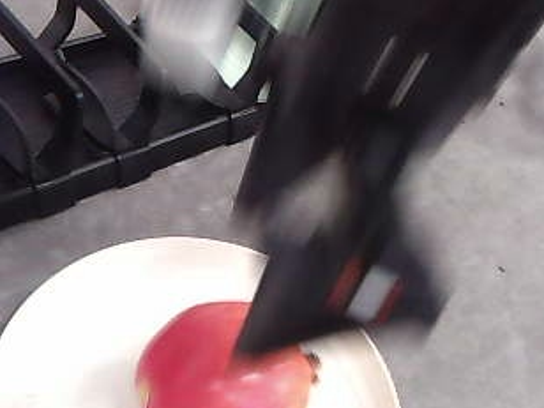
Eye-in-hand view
- est. distance the surface at 331,46 to the surface at 491,378: 0.304 metres.
- point-to-point distance the surface at 313,175–the surface at 175,133: 0.271 metres.
- the surface at 454,161–the surface at 147,315 distance: 0.284 metres.
- the surface at 175,133 distance from viewpoint: 0.516 metres.
- nearer to lens (the surface at 454,161 / the surface at 147,315): The surface at 147,315.
- lens-to-surface at 421,204 distance: 0.563 metres.
- sensor-to-surface at 491,378 distance: 0.473 metres.
